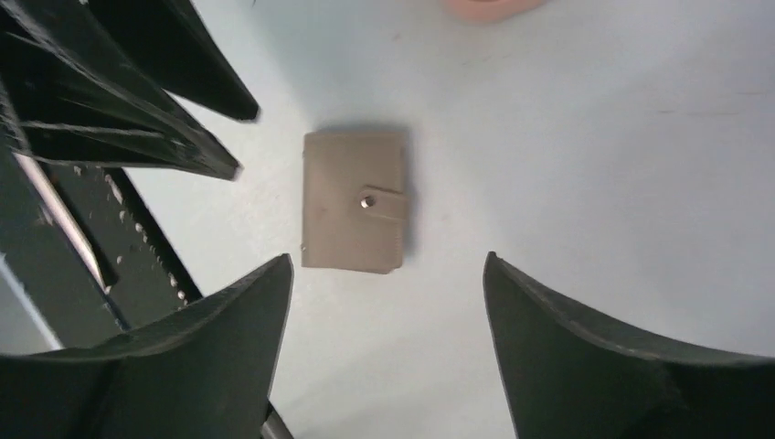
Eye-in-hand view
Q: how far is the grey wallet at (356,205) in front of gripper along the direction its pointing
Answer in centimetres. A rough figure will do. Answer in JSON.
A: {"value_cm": 12}
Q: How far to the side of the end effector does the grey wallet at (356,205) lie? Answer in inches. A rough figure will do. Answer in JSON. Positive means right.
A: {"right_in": -1}
